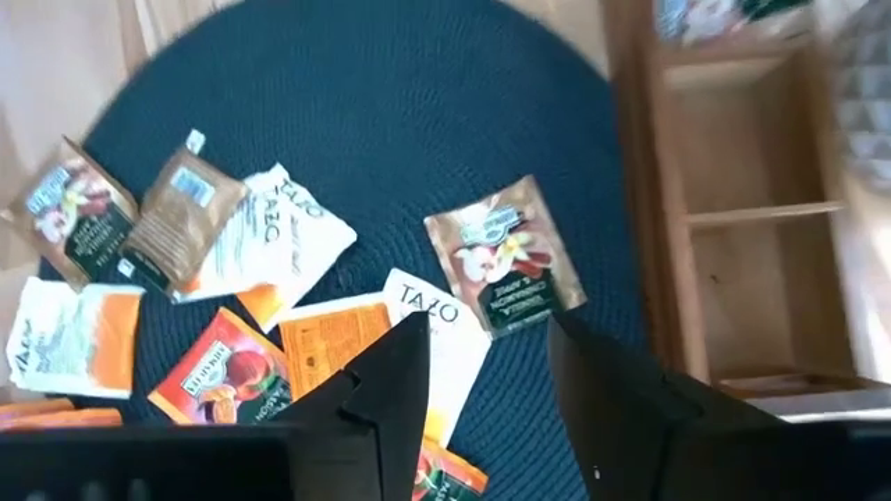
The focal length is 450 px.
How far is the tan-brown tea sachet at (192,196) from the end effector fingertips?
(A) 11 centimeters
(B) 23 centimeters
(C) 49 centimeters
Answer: (B)
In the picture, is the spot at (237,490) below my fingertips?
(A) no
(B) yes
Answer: (B)
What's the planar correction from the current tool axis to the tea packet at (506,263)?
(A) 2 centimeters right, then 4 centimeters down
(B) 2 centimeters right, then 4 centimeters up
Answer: (A)
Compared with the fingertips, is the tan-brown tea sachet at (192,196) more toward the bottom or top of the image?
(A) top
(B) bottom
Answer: (A)
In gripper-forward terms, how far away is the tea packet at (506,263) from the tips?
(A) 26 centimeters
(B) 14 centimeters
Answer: (B)
